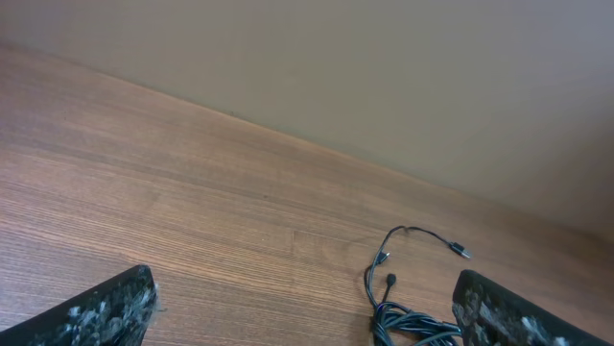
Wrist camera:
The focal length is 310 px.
<question>is the spot at (558, 293) closer than 300 mm to the camera
(yes/no)</question>
<answer>No.</answer>
<question>is the spot at (505, 211) closer than 310 mm to the camera
(yes/no)</question>
<answer>No.</answer>
<question>is the spot at (348, 50) closer than 1000 mm to the camera
(yes/no)</question>
<answer>Yes.</answer>
<question>is the spot at (111, 329) closer than 200 mm to the camera
(yes/no)</question>
<answer>Yes.</answer>
<question>is the spot at (502, 60) closer than 900 mm to the camera
(yes/no)</question>
<answer>Yes.</answer>
<question>is the spot at (439, 293) closer than 300 mm to the camera
(yes/no)</question>
<answer>No.</answer>
